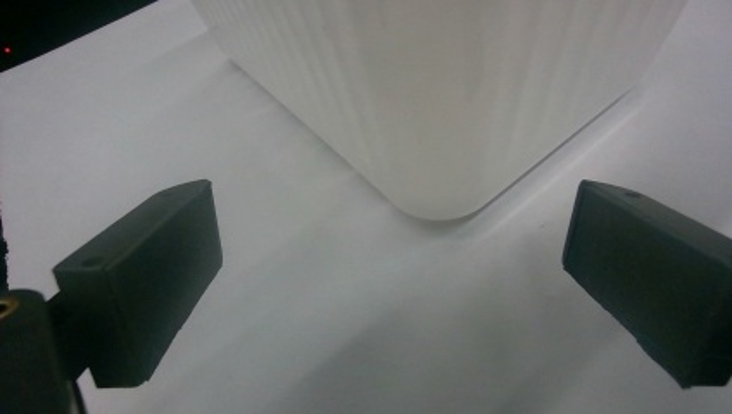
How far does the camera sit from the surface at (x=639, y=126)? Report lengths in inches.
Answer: Roughly 6.1 in.
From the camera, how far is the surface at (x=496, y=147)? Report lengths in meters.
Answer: About 0.108 m.
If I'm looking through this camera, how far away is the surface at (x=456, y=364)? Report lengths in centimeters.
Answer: Close to 11.2 cm.
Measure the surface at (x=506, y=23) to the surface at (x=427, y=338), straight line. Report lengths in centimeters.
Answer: Around 9.1 cm.
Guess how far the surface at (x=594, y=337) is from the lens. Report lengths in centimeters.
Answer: Close to 11.0 cm.
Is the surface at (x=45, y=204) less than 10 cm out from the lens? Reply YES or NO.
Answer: NO
